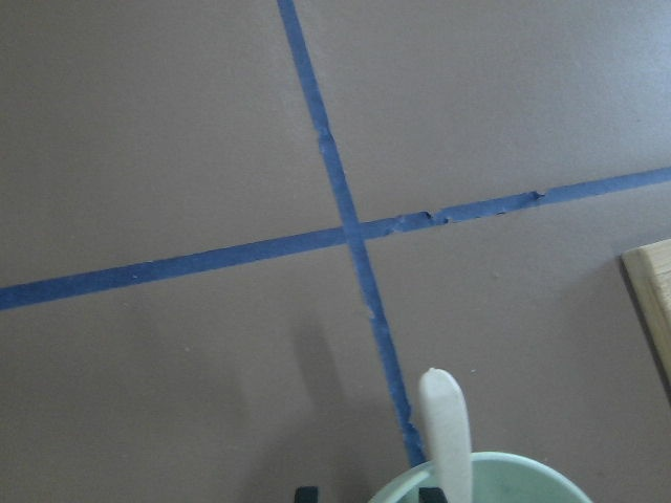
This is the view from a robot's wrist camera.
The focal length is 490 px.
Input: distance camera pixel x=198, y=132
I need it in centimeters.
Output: 25.7
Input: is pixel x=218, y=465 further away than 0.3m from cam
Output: No.
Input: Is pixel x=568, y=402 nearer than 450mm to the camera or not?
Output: Yes.
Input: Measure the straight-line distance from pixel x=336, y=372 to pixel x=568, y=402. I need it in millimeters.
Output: 141
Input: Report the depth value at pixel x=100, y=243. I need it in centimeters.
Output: 23.1
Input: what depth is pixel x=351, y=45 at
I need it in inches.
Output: 11.6
